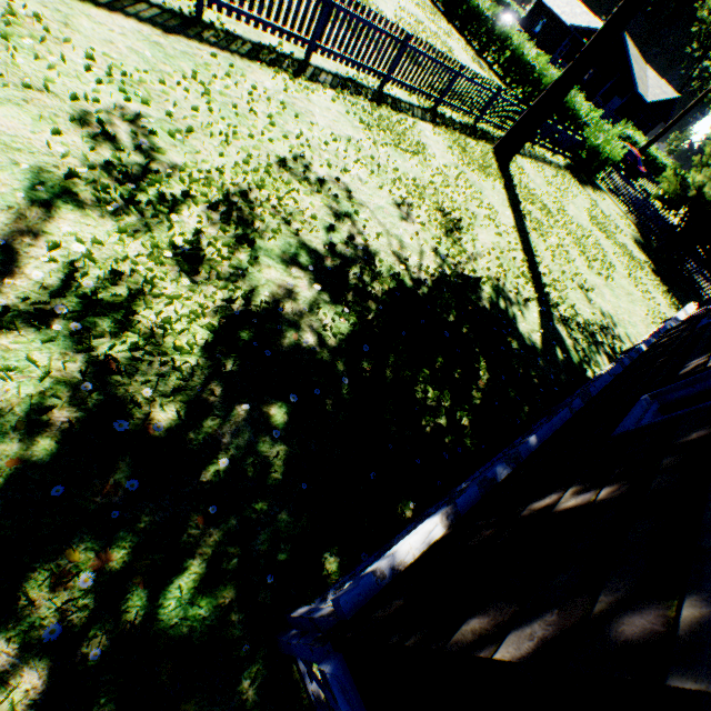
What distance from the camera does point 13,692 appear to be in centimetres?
192

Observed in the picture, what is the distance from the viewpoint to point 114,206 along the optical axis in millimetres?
3723

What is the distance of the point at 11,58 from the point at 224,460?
5.25 metres

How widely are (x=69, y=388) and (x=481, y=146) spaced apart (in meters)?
13.7

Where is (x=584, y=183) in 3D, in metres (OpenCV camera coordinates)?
(12.39, -9.27, 19.20)

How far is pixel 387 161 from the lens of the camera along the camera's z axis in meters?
7.78

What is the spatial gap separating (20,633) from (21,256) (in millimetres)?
2820

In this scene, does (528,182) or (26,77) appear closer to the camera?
(26,77)

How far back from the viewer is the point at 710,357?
132 inches

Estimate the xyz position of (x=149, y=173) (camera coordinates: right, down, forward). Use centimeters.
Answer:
(-240, -212, 414)

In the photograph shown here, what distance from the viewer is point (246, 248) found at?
439 cm

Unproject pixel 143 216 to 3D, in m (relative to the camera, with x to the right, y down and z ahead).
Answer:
(-2.31, -1.52, 3.87)

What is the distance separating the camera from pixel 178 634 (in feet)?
7.75

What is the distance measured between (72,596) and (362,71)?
11.6 meters

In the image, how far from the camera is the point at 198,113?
5293 mm

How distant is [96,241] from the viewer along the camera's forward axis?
3.43 m

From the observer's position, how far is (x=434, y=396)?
4789 mm

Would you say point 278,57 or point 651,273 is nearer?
point 278,57

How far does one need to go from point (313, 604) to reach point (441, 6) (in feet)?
117

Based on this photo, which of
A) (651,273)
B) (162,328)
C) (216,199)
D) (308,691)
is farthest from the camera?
(651,273)

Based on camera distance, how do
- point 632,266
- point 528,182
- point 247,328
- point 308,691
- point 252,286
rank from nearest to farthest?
point 308,691 → point 247,328 → point 252,286 → point 528,182 → point 632,266

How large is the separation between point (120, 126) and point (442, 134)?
9.34 m

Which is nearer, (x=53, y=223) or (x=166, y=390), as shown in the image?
(x=166, y=390)
